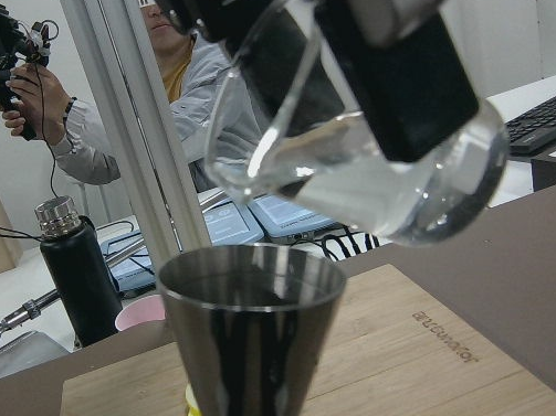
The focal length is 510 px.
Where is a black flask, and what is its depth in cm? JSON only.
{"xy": [70, 247], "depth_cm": 64.2}
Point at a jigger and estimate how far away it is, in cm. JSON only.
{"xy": [251, 308], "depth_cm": 12.0}
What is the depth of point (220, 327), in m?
0.12
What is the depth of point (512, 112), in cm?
116.6
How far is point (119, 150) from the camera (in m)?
0.46
